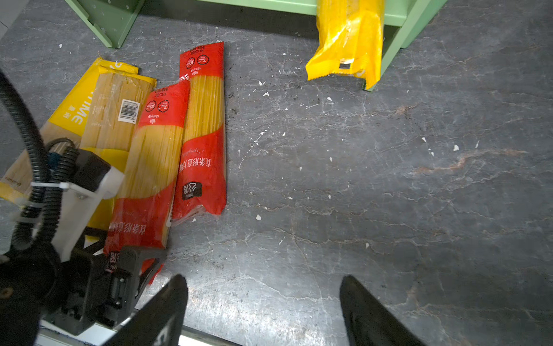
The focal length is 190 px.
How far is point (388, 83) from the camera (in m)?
0.340
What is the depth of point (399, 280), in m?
0.260
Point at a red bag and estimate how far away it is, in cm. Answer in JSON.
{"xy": [155, 156], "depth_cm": 28.6}
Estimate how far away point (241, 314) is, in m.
0.258
